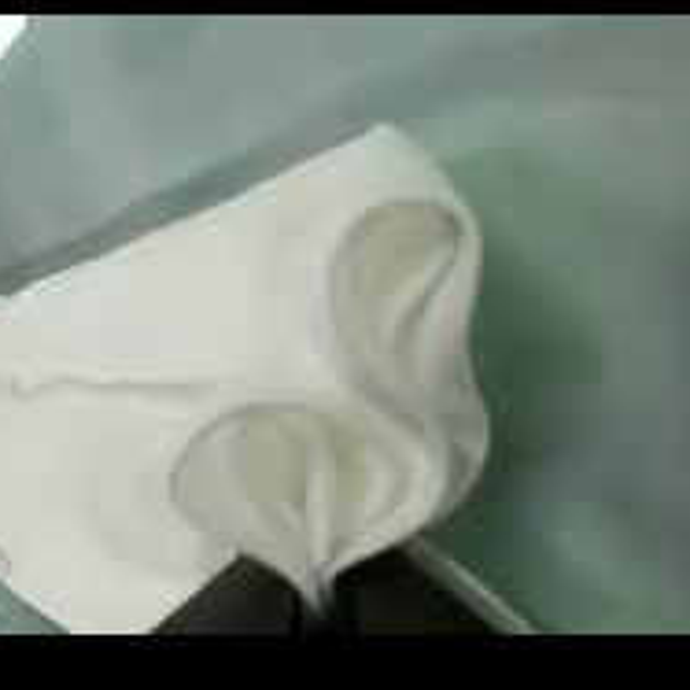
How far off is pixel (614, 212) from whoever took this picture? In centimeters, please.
Around 11.5 centimeters.
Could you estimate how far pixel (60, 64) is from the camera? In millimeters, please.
It's about 222 millimeters away.
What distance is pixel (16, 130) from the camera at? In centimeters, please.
It's 25.9 centimeters away.
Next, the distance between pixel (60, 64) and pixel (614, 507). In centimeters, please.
17.6 centimeters
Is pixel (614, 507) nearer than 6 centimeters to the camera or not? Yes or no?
No.
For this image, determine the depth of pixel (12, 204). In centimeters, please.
About 28.6 centimeters.
